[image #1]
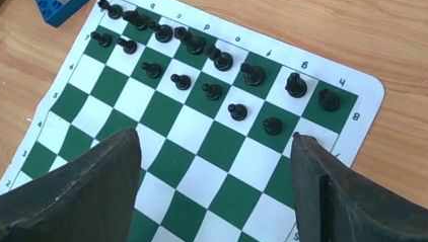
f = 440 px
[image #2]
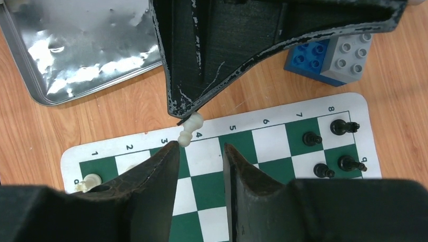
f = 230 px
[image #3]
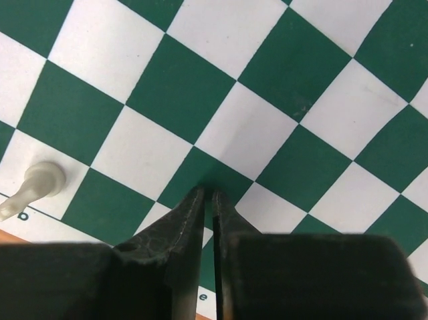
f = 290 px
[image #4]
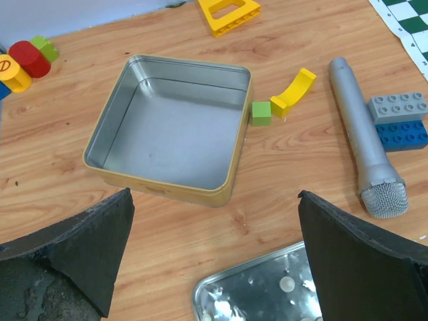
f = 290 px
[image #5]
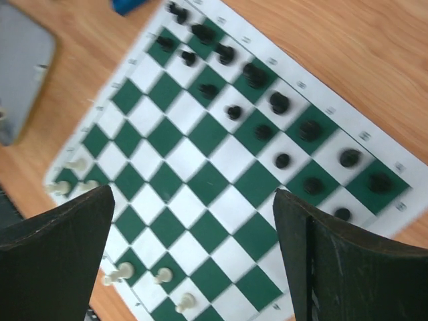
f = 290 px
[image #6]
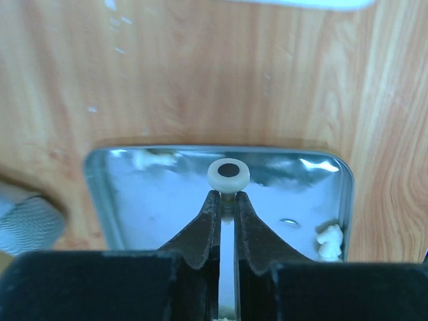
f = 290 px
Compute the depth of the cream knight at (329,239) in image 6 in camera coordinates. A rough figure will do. 191 millimeters.
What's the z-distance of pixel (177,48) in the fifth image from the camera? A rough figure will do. 322 millimeters.
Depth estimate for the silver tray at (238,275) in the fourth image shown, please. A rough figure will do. 323 millimeters.
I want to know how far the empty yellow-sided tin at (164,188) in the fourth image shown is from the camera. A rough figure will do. 339 millimeters.
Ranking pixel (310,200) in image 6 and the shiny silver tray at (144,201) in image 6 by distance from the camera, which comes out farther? The shiny silver tray at (144,201) in image 6.
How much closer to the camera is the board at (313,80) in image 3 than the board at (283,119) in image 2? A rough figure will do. 116 millimeters.
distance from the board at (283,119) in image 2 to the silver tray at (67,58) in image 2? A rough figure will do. 241 millimeters.
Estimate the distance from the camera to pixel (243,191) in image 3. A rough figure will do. 152 millimeters.
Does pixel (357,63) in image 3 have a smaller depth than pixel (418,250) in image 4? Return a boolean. False
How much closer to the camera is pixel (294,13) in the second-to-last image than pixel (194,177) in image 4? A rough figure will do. 104 millimeters.
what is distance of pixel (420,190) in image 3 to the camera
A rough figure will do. 156 millimeters.
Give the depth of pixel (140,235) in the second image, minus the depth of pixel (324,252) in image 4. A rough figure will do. -45 millimeters.
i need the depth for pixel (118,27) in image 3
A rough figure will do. 120 millimeters.
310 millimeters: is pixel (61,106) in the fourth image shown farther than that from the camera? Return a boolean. True
